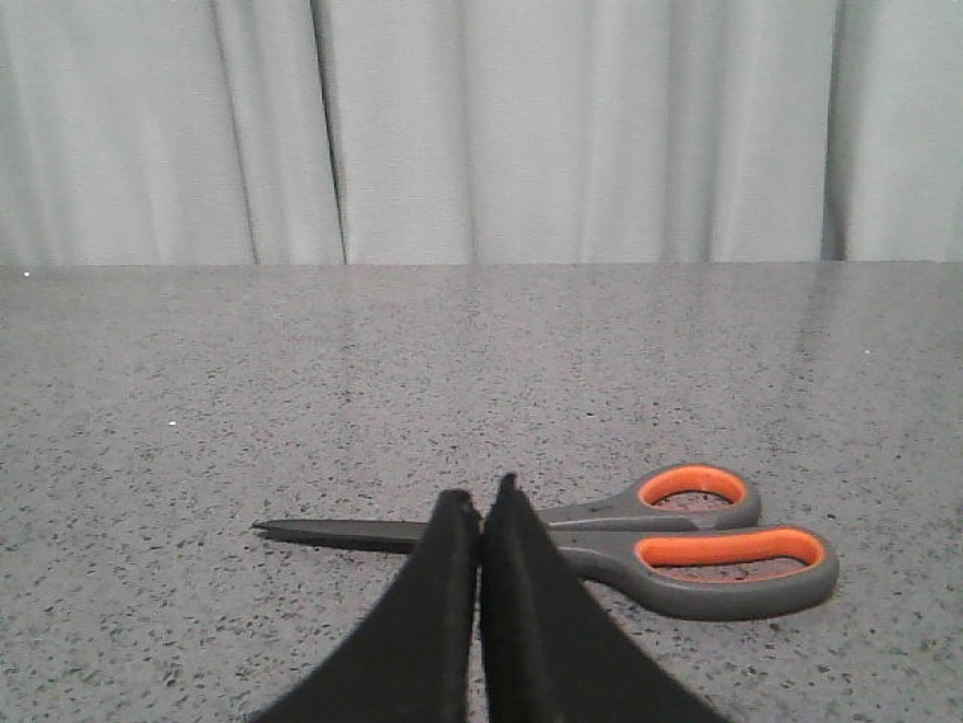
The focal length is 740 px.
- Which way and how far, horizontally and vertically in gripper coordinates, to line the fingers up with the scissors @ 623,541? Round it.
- Right 5 centimeters and down 9 centimeters.
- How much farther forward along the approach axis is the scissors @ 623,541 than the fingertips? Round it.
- ~12 centimeters.
